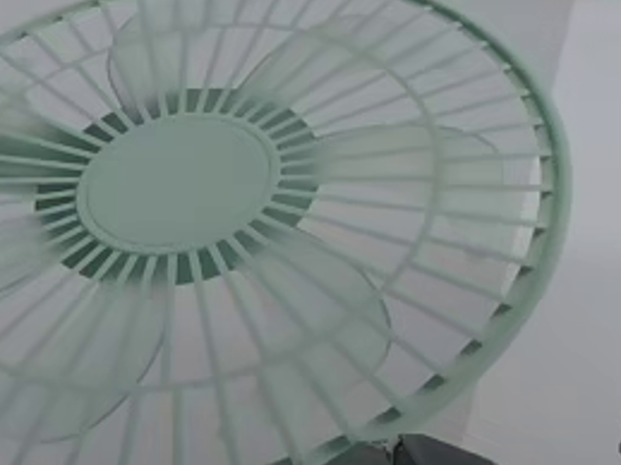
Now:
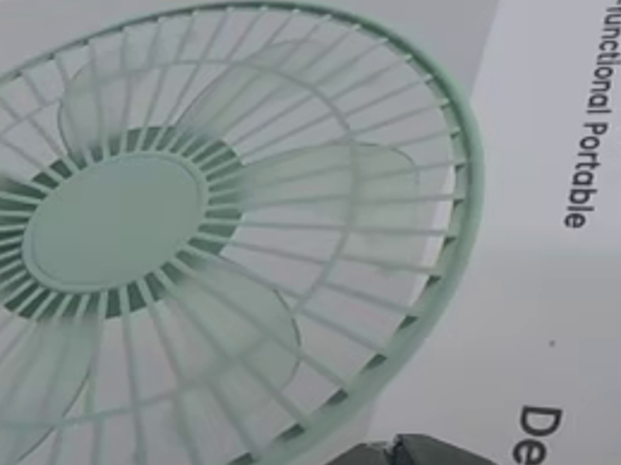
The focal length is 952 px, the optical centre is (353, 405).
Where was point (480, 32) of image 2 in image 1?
[556, 27]
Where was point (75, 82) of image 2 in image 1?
[124, 33]
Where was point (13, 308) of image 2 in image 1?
[71, 264]
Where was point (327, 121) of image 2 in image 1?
[403, 100]
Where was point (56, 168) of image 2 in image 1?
[109, 122]
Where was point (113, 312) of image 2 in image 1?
[184, 278]
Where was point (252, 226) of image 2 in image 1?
[330, 200]
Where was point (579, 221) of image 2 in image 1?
out of view
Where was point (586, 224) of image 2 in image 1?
out of view
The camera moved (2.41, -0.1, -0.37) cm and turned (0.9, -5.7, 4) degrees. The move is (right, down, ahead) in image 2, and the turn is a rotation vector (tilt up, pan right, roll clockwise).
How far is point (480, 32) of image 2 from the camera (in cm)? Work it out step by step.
In image 1: (556, 27)
Lens distortion: small
With the camera's turn undone = (556, 27) rotated by (-0.9, 5.7, -4) degrees = (629, 18)
Parallax in x = 629 − 480 = 149 px
Pixels from centre = 629 − 353 = 276 px
Depth = (focal length × move right − pixels from centre × move ahead) / parallax = (952 × 2.41 − 276 × (-0.37)) / 149 = (2294.32 − (-102.12)) / 149 = 2396.44 / 149 = 16.1 cm
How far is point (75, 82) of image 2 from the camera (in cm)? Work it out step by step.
In image 1: (124, 33)
Lens distortion: small
With the camera's turn undone = (124, 33) rotated by (-0.9, 5.7, -4) degrees = (199, 70)
Parallax in x = 199 − 75 = 124 px
Pixels from centre = 199 − 353 = -154 px
Depth = (focal length × move right − pixels from centre × move ahead) / parallax = (952 × 2.41 − (-154) × (-0.37)) / 124 = (2294.32 − 56.98) / 124 = 2237.34 / 124 = 18.0 cm
